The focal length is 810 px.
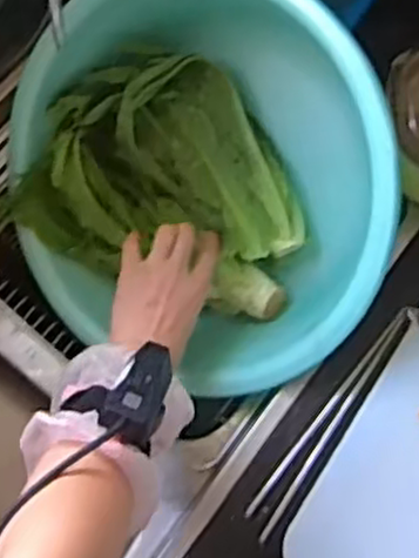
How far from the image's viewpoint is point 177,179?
797 millimetres

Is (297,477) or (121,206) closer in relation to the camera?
(297,477)

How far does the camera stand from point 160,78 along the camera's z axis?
29.86 inches

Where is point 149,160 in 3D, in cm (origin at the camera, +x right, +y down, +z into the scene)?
(-6.0, -11.9, 80.5)

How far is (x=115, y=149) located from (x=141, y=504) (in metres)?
0.364

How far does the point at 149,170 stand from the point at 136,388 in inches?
12.48

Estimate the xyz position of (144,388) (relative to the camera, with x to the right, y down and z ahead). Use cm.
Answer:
(-4.1, 6.8, 54.4)

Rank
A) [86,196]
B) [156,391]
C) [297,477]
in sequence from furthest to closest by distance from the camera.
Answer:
[86,196] → [297,477] → [156,391]

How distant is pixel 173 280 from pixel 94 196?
129mm

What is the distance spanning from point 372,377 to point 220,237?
0.197 m

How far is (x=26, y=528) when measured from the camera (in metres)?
0.480

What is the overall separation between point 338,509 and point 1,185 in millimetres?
442

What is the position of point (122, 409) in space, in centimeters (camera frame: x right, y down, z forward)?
(-5.4, 7.9, 53.3)

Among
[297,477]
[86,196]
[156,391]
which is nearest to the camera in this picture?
[156,391]

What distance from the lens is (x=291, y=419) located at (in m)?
0.707

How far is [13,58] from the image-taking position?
0.808 meters

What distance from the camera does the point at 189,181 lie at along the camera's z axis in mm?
790

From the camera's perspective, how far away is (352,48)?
0.609 metres

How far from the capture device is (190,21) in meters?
0.758

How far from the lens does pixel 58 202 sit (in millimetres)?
792

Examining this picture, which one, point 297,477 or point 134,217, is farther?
point 134,217
